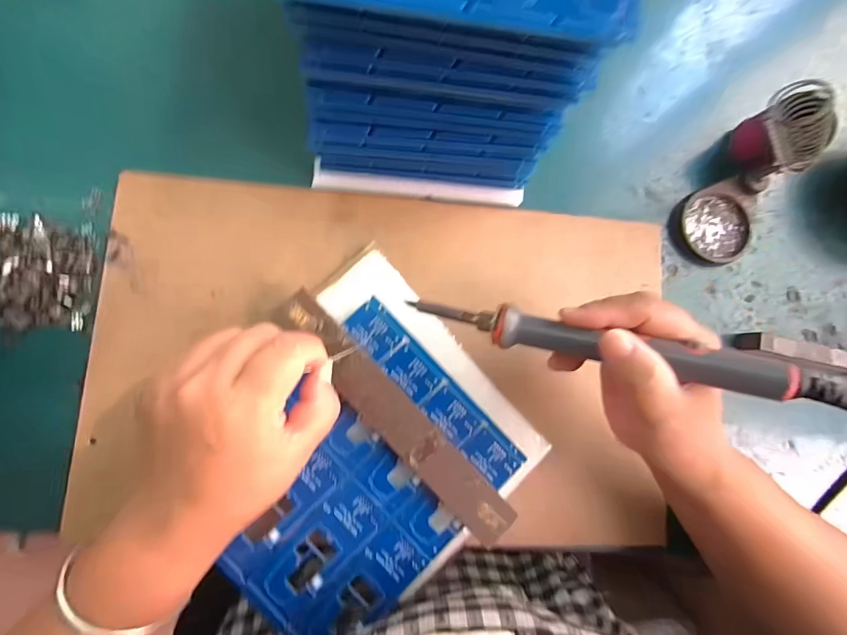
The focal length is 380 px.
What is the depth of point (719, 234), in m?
0.33
